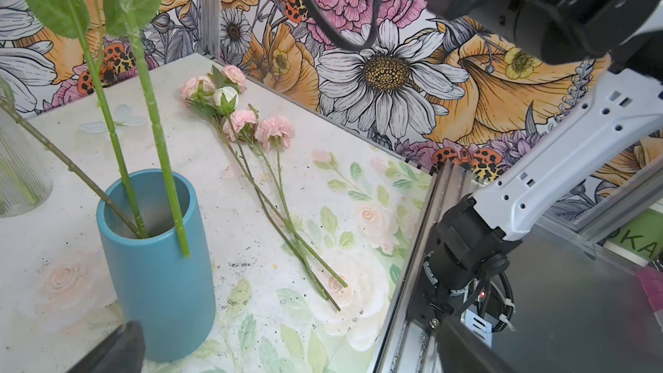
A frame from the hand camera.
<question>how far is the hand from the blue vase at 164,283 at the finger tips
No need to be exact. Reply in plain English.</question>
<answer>The blue vase at 164,283 lies roughly 7 in from the fingertips.</answer>
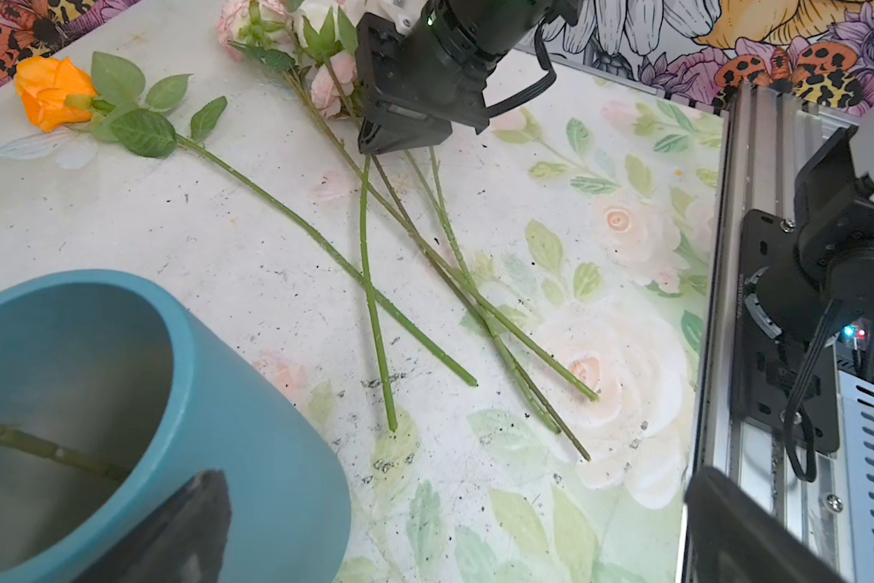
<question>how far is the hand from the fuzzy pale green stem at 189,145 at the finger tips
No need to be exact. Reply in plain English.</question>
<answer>The fuzzy pale green stem at 189,145 lies roughly 18 in from the fingertips.</answer>
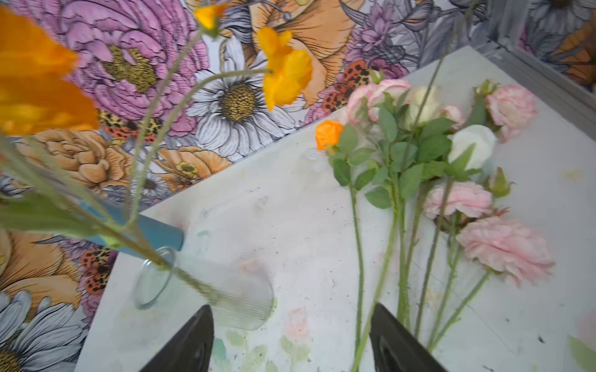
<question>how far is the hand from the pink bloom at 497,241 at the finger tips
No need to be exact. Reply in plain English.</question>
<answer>The pink bloom at 497,241 lies roughly 10 in from the fingertips.</answer>
